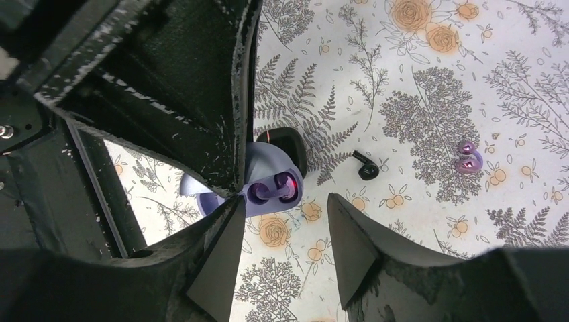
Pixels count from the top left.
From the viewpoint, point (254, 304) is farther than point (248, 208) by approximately 97 millimeters.
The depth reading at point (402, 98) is 279 millimeters.
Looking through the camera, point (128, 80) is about 90 millimeters away.
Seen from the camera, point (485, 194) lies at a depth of 264 millimeters.
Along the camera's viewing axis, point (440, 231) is 262 millimeters out.
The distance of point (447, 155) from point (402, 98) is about 68 millimeters.
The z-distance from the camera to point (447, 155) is 270 millimeters.
